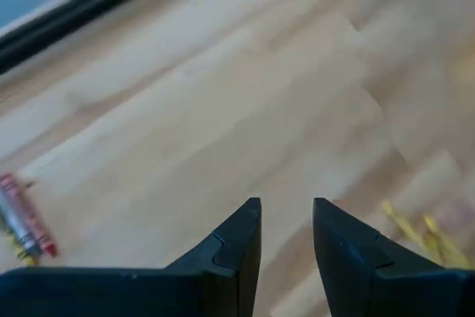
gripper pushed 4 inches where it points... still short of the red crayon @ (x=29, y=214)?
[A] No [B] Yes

[B] Yes

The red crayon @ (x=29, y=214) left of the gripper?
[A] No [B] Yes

[B] Yes

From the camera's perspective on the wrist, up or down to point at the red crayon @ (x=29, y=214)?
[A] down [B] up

[A] down

